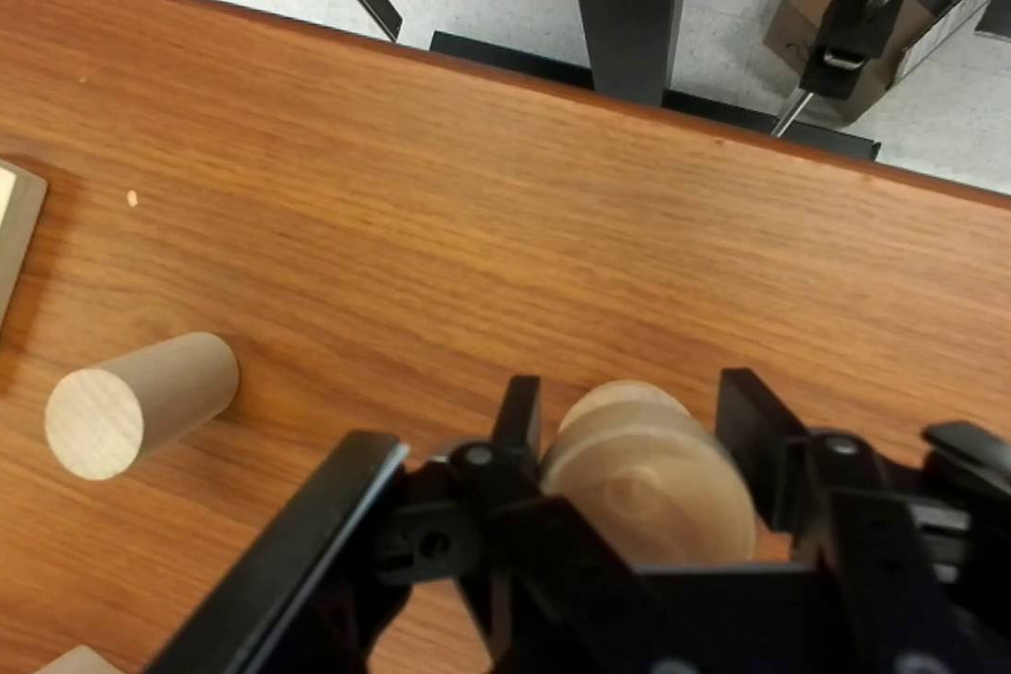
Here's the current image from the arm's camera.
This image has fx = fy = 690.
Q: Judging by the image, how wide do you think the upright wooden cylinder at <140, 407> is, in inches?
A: Approximately 1.2 in.
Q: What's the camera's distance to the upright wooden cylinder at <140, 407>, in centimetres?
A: Somewhere near 19.5 cm.
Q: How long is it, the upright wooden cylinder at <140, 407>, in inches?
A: Looks like 2.6 in.
